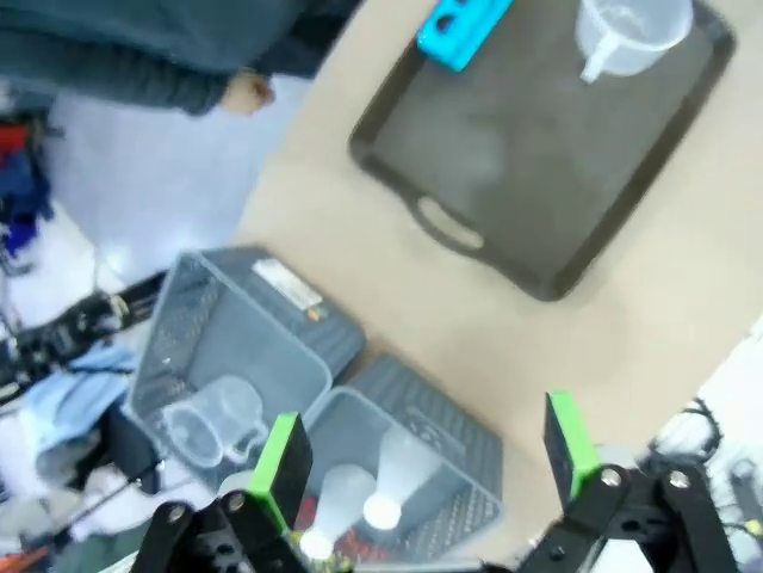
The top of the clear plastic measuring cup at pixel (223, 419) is 11.9cm above the work surface.
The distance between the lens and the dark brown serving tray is 42.6cm.
